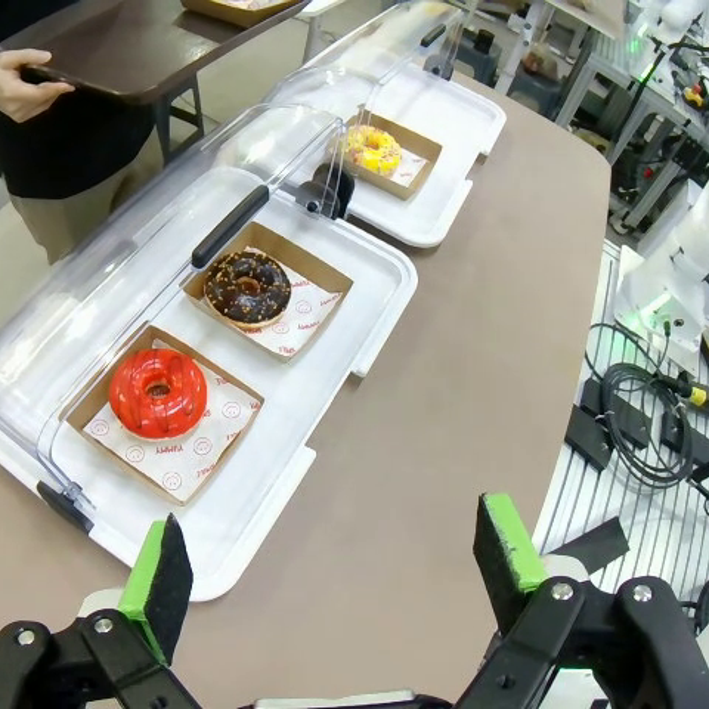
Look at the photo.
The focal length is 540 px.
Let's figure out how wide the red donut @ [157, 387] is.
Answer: 9.0 cm
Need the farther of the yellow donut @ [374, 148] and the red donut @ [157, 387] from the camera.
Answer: the yellow donut
